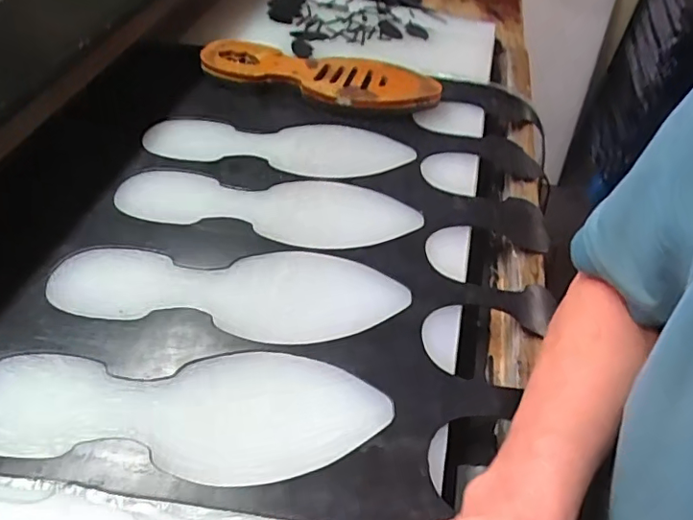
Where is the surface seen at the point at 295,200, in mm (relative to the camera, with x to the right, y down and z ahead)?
(-50, -59, 521)

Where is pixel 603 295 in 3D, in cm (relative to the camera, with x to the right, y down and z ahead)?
(18.1, 2.5, 37.6)

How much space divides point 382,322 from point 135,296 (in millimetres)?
200

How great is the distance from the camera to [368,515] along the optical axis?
13.02 inches

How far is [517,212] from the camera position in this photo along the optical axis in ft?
1.882

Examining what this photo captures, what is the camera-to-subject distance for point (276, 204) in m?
0.511

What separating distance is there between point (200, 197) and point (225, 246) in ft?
0.241

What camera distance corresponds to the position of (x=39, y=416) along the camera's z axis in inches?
14.08

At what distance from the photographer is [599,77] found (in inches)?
74.89

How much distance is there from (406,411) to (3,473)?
261 millimetres

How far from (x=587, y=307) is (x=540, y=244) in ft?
0.768

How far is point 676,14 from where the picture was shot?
5.089ft

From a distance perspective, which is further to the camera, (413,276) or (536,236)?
(536,236)

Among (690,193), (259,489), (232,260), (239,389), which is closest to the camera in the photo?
(690,193)

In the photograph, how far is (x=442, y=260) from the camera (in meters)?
0.485

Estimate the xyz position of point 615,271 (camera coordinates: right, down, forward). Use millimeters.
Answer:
(181, 8, 358)

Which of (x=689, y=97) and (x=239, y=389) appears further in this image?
(x=239, y=389)

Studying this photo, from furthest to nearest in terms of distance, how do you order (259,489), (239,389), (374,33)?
(374,33)
(239,389)
(259,489)

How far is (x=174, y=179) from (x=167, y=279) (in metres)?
0.135

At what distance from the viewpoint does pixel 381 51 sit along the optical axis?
2.421ft

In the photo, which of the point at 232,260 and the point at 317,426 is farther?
the point at 232,260

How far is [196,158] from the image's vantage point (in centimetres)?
55.9

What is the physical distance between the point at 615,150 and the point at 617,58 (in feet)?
1.496
